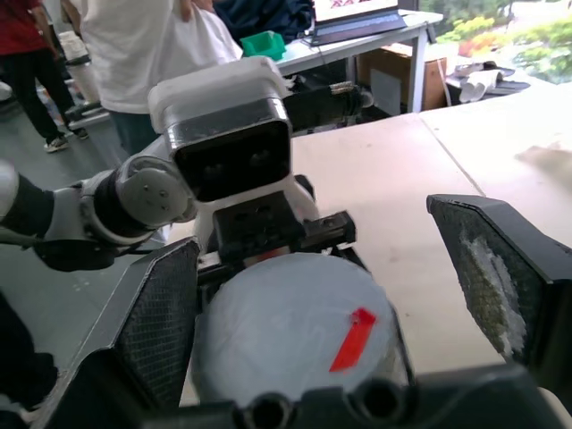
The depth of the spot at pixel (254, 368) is 8 cm.
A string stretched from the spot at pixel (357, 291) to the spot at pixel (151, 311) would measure 5 cm.
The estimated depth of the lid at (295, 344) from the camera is 8 cm.
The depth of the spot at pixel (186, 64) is 97 cm.
